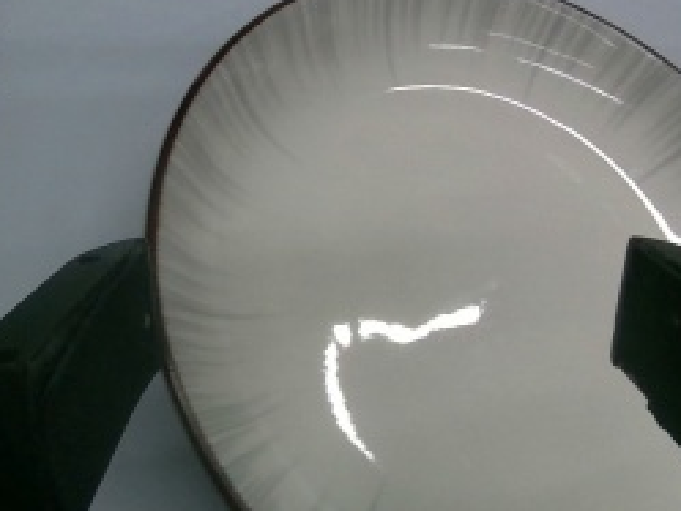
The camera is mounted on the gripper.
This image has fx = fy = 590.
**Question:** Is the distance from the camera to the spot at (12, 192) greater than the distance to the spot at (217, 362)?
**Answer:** yes

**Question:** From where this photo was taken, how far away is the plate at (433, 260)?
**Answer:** It's about 6.5 inches away.

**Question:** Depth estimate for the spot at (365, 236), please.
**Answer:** About 6.3 inches.

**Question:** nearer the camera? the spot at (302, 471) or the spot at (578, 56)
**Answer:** The spot at (302, 471) is closer.

